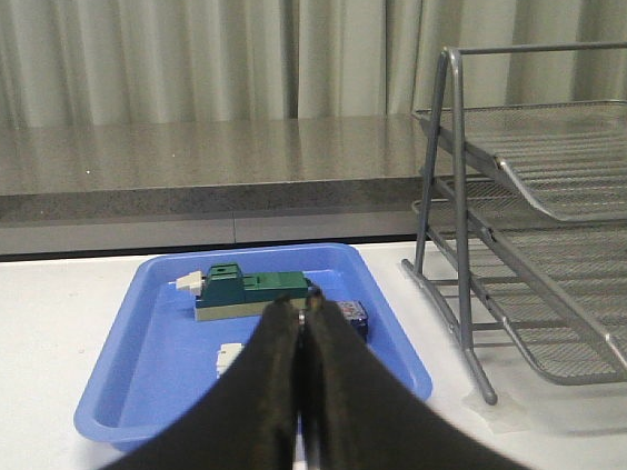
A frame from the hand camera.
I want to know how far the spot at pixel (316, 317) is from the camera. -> 11.0 cm.
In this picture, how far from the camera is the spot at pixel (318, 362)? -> 9.7 cm.
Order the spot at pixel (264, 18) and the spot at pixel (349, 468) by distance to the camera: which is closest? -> The spot at pixel (349, 468).
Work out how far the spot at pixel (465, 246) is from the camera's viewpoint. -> 47.4 cm.
